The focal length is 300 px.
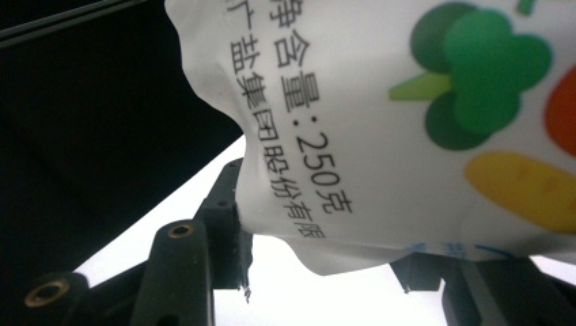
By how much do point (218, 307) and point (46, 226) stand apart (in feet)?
2.754

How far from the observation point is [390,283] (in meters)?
0.187

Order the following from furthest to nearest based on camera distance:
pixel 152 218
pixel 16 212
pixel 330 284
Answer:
pixel 16 212 > pixel 152 218 > pixel 330 284

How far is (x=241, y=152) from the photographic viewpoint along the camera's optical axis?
449 mm

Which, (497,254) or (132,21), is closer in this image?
(497,254)

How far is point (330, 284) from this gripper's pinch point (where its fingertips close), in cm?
11.5

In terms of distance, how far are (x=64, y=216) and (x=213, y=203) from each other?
96.2cm

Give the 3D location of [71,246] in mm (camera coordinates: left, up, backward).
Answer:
(620, -241, -841)

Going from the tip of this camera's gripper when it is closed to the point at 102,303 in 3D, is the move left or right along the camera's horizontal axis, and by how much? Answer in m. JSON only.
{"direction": "left", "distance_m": 0.049}

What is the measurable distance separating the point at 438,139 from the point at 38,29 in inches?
39.97

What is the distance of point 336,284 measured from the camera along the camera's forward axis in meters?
0.195

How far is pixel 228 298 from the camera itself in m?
0.221

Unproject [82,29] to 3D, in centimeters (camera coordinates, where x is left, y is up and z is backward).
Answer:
(56.1, 36.5, -80.0)

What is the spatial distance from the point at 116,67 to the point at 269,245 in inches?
33.51

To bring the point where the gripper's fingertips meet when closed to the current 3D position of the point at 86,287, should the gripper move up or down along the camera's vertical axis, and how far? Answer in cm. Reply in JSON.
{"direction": "down", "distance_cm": 1.9}

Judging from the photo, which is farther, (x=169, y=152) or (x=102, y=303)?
(x=169, y=152)

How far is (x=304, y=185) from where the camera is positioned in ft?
0.214

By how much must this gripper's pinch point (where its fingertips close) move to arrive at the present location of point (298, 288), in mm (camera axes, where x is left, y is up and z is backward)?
(1, -80, -91)

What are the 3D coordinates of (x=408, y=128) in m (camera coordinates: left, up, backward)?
(-0.021, 0.006, -0.051)

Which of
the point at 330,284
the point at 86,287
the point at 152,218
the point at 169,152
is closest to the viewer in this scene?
the point at 86,287

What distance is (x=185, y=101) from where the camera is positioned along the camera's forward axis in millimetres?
1002

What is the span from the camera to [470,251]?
0.063 m

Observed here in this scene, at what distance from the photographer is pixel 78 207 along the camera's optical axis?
0.840 m

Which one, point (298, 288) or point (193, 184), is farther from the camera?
point (193, 184)

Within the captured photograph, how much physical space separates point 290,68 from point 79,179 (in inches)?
38.62

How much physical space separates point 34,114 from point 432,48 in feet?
3.238

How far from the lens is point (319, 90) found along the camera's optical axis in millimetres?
54
